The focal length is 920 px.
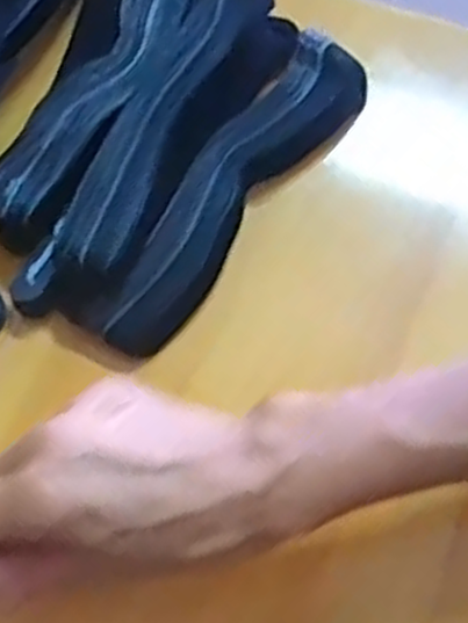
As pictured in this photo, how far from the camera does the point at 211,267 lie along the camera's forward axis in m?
0.450

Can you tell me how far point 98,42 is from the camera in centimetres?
49.0

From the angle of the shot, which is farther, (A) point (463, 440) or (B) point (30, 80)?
(B) point (30, 80)

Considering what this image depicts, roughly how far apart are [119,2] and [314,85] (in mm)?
123

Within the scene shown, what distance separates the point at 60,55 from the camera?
19.23 inches

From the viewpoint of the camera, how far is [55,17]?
1.626 feet

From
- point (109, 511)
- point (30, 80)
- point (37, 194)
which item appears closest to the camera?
point (109, 511)

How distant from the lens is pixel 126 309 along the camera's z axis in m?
0.431

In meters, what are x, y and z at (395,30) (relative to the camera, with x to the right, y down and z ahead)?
(0.090, -0.157, 0.510)

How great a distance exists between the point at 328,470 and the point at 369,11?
0.967 feet

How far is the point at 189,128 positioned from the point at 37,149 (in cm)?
7.6

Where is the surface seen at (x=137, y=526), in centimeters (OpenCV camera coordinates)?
(-3.3, 7.3, 31.6)

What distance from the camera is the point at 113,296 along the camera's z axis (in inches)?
17.00

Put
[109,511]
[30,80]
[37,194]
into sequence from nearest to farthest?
[109,511]
[37,194]
[30,80]

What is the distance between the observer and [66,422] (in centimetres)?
33.5

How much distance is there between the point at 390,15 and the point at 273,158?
4.68 inches

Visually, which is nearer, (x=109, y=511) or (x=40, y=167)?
(x=109, y=511)

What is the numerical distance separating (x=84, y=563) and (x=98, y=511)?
24 millimetres

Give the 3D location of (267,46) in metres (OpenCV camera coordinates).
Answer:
(0.018, -0.141, 0.485)

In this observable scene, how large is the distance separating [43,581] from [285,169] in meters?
0.245

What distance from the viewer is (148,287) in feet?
1.428

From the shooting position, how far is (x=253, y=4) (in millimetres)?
485

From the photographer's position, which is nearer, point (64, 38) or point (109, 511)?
point (109, 511)
